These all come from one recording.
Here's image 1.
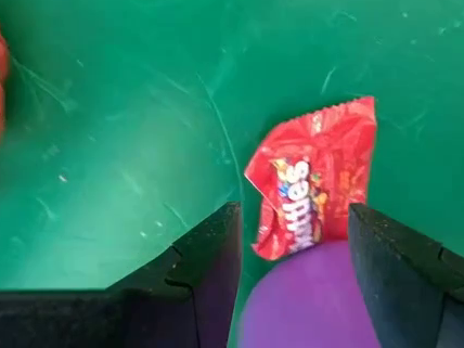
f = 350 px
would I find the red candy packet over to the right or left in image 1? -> Right
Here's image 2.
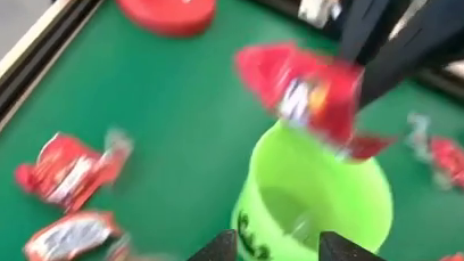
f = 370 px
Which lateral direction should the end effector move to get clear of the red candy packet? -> Right
